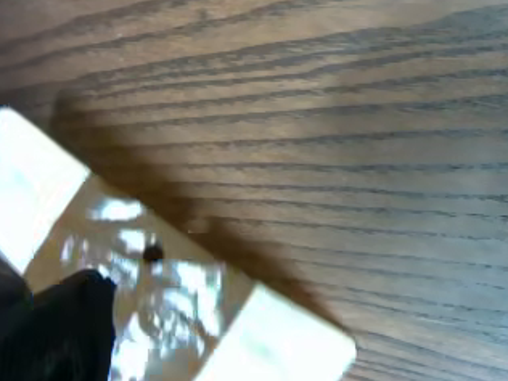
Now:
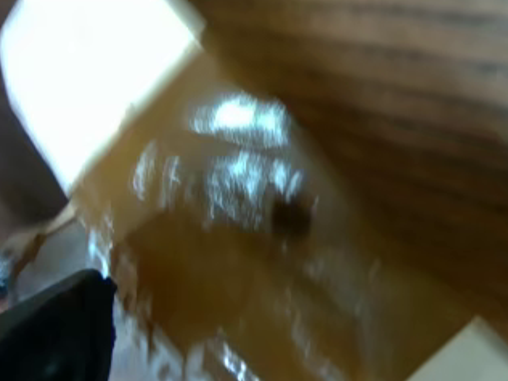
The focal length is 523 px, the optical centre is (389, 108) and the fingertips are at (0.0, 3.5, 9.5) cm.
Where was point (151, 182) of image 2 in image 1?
[73, 253]
